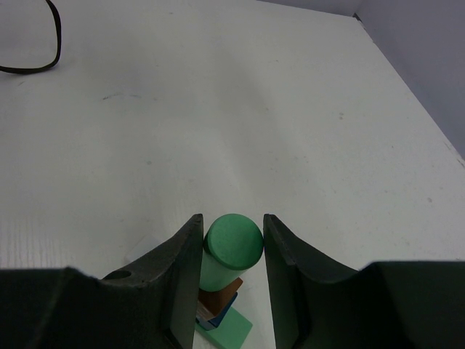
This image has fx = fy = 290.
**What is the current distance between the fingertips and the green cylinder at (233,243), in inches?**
roughly 0.7 inches

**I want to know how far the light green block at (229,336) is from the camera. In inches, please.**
Estimated at 9.1 inches.

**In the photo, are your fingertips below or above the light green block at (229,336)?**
The fingertips appear above the light green block at (229,336) in the photo.

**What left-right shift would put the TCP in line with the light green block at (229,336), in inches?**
It's 0.2 inches left.

